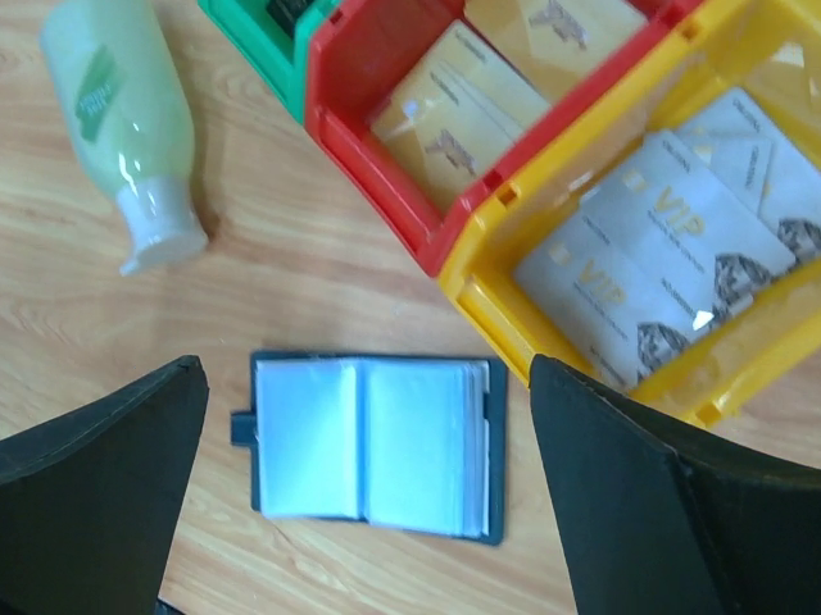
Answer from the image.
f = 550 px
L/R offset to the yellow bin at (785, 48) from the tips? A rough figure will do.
Looks like 165 mm to the right.

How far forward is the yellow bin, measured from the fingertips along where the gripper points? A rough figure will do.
Approx. 127 mm.

